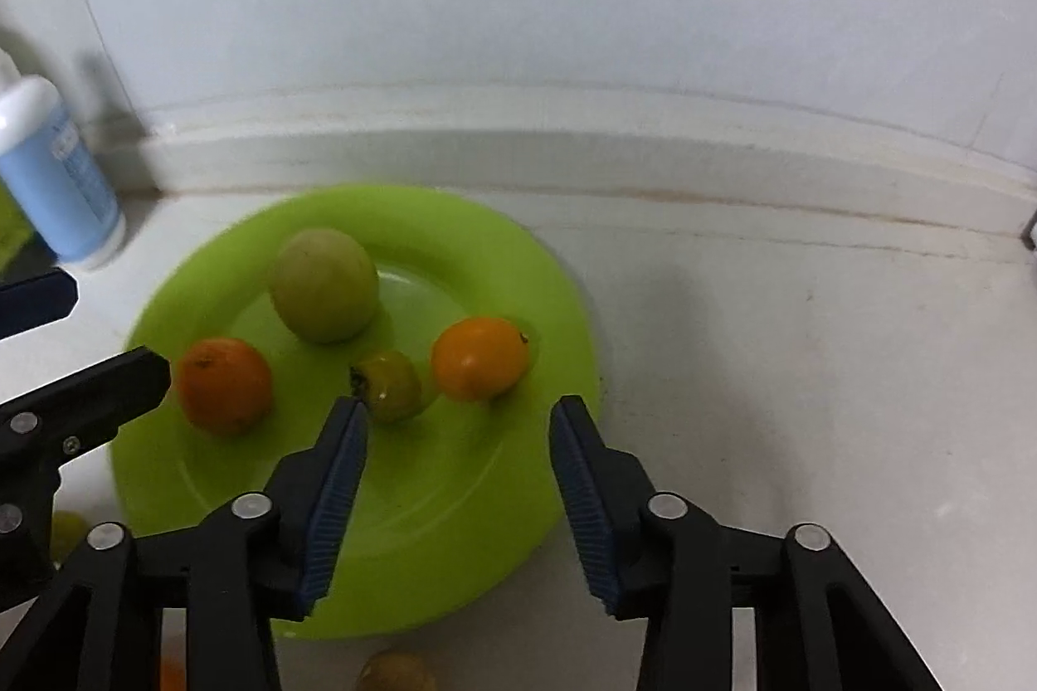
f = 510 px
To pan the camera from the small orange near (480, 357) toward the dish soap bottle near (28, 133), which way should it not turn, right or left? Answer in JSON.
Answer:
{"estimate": "right"}
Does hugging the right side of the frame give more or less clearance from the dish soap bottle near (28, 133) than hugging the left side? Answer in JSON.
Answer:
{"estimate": "more"}
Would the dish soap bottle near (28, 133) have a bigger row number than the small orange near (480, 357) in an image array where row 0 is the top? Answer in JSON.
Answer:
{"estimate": "no"}
